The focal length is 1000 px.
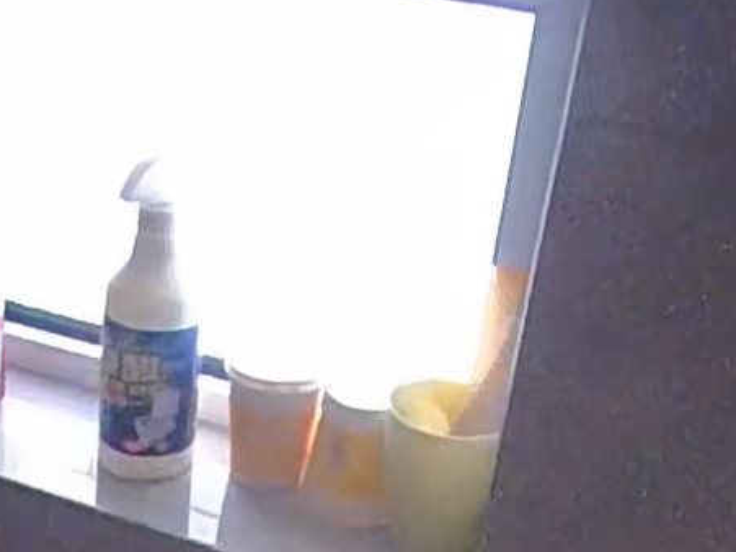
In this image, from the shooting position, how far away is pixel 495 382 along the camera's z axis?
55.4 centimetres

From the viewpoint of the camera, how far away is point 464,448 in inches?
22.05

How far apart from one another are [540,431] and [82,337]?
32.7 cm

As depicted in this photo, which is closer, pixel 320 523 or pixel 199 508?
pixel 320 523

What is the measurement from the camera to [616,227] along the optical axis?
511 mm

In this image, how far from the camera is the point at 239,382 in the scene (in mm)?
587

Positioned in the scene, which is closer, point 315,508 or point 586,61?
point 586,61

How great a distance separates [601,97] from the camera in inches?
19.61

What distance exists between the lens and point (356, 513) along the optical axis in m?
0.585

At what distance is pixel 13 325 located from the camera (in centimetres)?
69.1

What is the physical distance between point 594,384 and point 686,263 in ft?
0.266

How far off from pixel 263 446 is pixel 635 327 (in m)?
0.228

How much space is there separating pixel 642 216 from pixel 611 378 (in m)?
0.089

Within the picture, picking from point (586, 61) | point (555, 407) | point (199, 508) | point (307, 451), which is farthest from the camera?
point (199, 508)

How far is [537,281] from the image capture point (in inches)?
20.96

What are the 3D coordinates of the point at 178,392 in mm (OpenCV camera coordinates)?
(-112, 69, 589)

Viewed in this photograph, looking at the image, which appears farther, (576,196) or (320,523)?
(320,523)

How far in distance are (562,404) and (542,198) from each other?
0.364ft

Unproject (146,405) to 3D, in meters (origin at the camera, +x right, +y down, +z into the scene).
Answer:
(-0.132, 0.077, 0.592)

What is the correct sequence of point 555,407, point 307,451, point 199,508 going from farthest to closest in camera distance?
point 199,508
point 307,451
point 555,407

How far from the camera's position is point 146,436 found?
599mm

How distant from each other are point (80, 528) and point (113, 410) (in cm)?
7.0

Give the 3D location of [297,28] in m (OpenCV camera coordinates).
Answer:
(-0.042, -0.150, 0.602)
